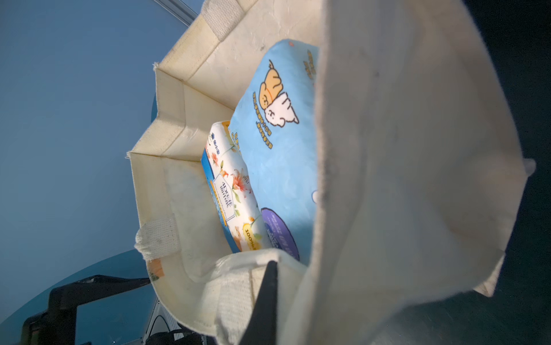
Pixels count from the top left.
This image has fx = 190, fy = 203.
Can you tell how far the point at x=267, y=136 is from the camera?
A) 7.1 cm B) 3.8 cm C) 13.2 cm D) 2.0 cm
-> C
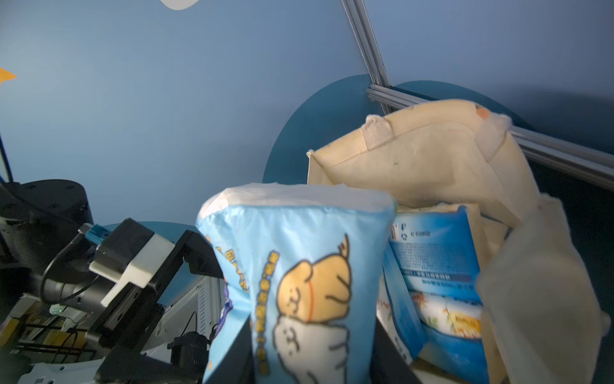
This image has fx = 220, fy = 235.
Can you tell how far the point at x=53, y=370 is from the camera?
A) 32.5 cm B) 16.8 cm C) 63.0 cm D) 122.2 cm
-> A
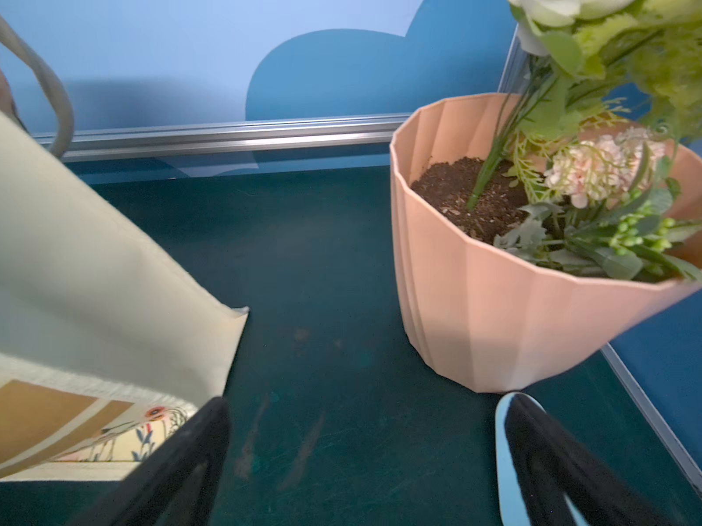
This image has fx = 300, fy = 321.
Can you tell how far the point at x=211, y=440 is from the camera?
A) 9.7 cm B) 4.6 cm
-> A
